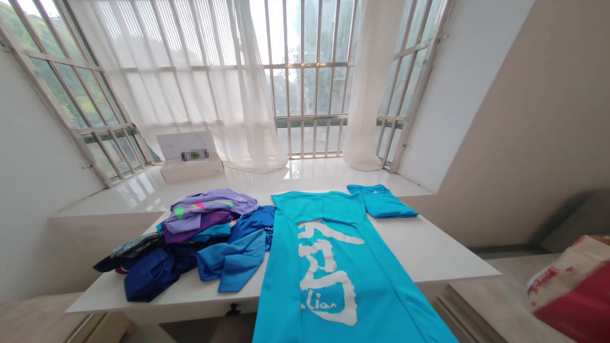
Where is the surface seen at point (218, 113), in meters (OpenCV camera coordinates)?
(-0.608, -0.538, 1.074)

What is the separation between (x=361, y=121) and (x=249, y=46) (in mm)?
896

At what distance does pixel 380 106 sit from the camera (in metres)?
1.100

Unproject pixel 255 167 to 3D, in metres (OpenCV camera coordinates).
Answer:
(-0.366, -0.040, 1.186)

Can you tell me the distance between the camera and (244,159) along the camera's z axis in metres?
1.193

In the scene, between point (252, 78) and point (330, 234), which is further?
point (252, 78)

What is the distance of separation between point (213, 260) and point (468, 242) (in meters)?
1.136

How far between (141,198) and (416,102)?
2.053 metres

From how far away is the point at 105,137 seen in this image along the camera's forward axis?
0.860m

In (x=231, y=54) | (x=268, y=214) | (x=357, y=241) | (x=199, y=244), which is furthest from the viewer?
(x=231, y=54)

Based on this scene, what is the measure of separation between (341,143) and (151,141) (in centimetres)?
146.4

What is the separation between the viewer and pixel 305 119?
3.985 feet

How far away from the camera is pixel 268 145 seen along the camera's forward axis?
1.196 m

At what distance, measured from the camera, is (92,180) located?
834 mm

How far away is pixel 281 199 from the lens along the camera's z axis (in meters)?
0.682

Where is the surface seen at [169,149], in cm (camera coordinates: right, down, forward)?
(-92.1, -19.6, 101.9)

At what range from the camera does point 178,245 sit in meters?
0.396

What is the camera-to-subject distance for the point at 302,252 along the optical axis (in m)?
0.458

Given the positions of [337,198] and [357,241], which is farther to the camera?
[337,198]

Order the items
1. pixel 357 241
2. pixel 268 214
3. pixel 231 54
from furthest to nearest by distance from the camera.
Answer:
pixel 231 54 > pixel 268 214 > pixel 357 241

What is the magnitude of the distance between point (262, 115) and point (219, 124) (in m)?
0.338

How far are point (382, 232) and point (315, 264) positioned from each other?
9.00 inches

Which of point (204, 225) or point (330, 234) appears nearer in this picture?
point (204, 225)
